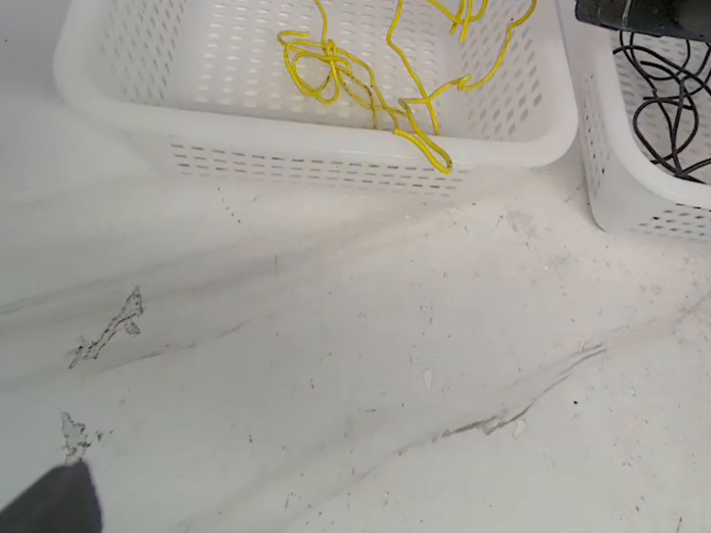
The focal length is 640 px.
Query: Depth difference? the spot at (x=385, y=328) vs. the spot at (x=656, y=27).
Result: The spot at (x=385, y=328) is 12.4 cm farther back.
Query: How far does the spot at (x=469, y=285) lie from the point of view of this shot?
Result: About 39.8 cm.
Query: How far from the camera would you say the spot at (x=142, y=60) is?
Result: Its depth is about 37.3 cm.
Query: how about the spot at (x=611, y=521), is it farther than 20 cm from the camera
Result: yes
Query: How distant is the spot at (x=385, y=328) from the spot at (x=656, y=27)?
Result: I get 21.1 cm.
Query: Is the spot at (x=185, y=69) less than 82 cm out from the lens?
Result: yes
